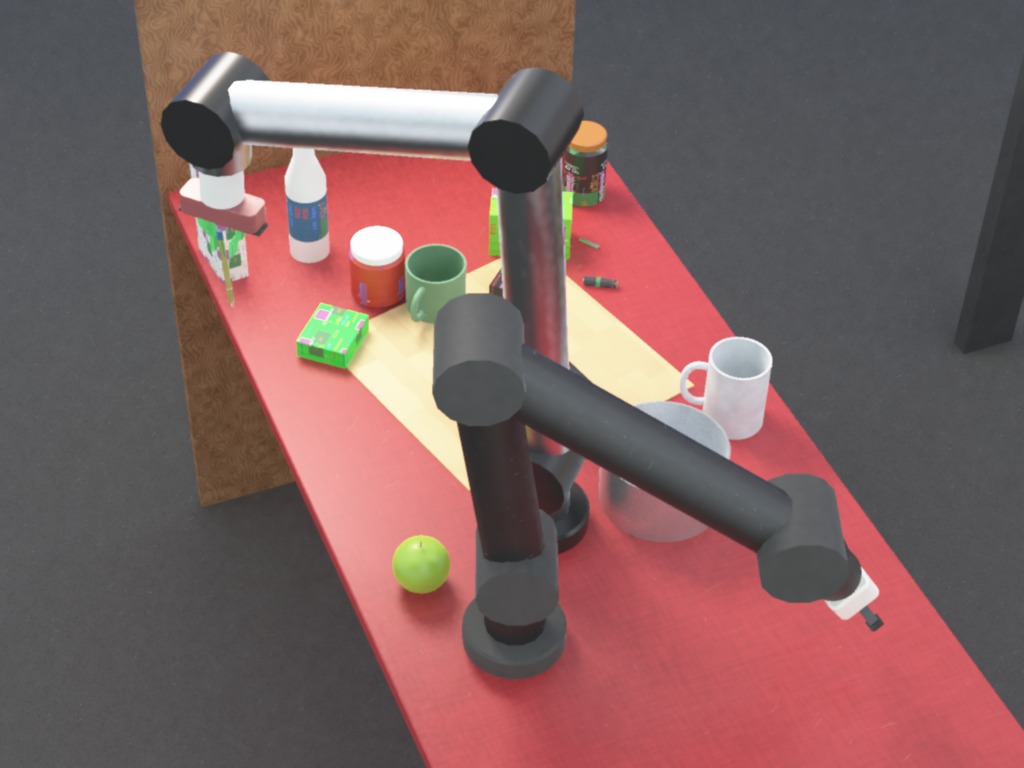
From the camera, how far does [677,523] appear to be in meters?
2.527

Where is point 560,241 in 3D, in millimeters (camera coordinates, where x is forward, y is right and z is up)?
(2231, 56, 163)

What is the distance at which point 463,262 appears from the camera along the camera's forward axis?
2834mm

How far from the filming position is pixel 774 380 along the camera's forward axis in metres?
3.831

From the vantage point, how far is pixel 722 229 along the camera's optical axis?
416.6cm

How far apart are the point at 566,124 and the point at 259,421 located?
1477mm

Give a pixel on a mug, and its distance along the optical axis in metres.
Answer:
(433, 280), 2.899 metres

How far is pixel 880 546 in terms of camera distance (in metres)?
2.554

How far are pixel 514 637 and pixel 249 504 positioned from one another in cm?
129.3

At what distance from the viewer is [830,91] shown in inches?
178.79

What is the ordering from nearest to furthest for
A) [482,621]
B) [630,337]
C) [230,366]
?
1. [482,621]
2. [630,337]
3. [230,366]

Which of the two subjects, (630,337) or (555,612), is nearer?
(555,612)

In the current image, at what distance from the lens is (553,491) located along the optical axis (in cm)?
244.2

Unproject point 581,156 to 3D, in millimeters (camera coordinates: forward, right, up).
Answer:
(2978, 106, 348)

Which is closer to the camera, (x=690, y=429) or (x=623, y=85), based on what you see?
(x=690, y=429)

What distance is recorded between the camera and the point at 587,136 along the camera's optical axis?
9.783 ft

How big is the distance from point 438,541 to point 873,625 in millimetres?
553

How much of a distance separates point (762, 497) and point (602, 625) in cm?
40.5

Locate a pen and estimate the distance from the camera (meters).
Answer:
(225,266), 2.472 meters
